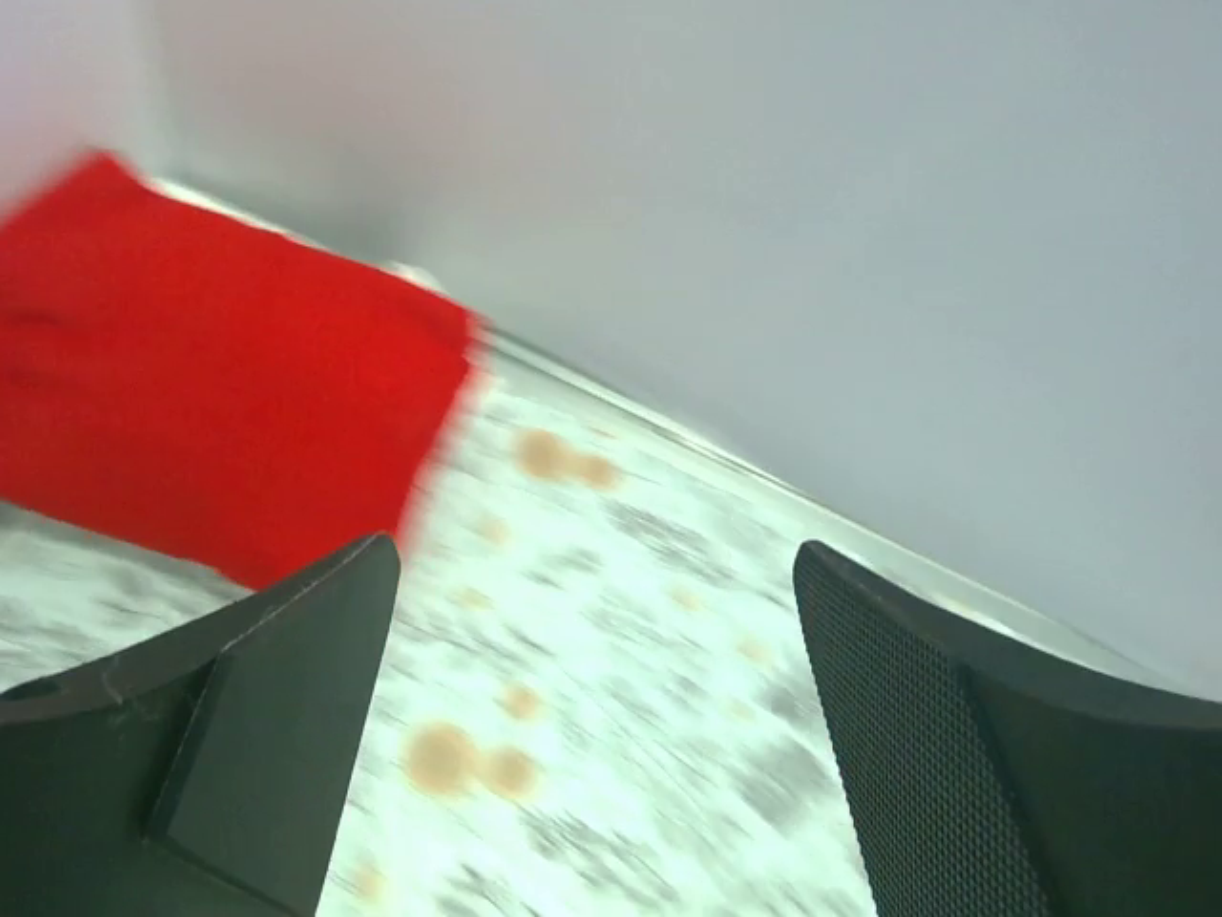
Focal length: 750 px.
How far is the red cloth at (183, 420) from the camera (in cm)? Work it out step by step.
True size ~ 18.1 cm
Endpoints: (132, 541), (263, 232)
Apparent size = sqrt((263 - 132)**2 + (541 - 232)**2) = 336 px
Distance from the camera = focal length * true size / apparent size = 750 * 18.1 / 336 = 40.4 cm
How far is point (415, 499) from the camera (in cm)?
42.8
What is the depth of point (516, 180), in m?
0.426
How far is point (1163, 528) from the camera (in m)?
0.514
